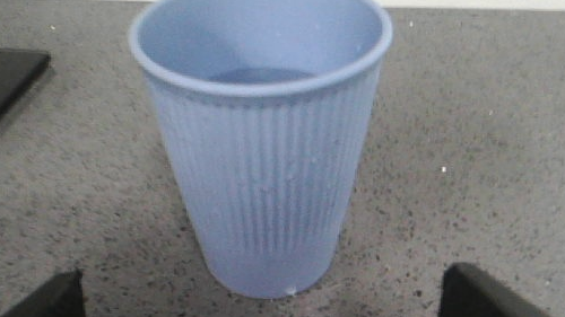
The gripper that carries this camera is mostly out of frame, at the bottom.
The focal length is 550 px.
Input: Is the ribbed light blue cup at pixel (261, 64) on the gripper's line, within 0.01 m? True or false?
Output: false
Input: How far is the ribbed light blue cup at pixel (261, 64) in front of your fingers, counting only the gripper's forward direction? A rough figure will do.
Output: roughly 11 cm
